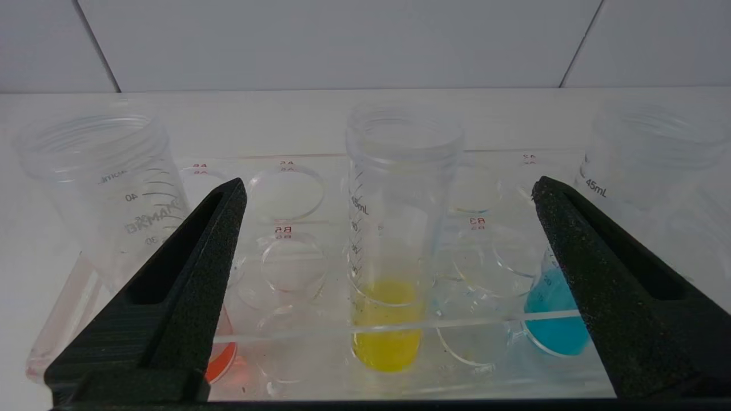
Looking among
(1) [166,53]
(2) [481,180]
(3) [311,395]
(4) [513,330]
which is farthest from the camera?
(1) [166,53]

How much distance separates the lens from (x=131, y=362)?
6.2 centimetres

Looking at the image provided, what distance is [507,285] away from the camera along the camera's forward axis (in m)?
0.211

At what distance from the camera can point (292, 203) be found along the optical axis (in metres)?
0.244

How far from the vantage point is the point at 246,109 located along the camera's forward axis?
1.009 ft

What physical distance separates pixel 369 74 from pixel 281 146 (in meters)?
0.107

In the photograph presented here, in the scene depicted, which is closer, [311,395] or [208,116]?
[311,395]

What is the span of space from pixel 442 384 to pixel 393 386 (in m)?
0.023

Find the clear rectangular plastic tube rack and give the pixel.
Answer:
(400, 328)

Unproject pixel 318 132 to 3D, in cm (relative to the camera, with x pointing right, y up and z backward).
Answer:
(-3.4, 5.6, -29.3)

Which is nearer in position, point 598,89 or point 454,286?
point 454,286

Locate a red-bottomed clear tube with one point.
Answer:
[220, 354]

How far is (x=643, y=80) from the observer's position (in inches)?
13.63

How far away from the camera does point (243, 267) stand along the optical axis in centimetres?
20.9

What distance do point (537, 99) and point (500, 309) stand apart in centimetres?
22.1

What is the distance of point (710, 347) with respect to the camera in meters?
0.064

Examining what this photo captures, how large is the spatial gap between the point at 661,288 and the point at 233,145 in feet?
0.861

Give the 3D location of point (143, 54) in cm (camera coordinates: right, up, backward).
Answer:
(-17.6, 11.9, -29.4)

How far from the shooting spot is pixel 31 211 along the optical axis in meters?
0.227
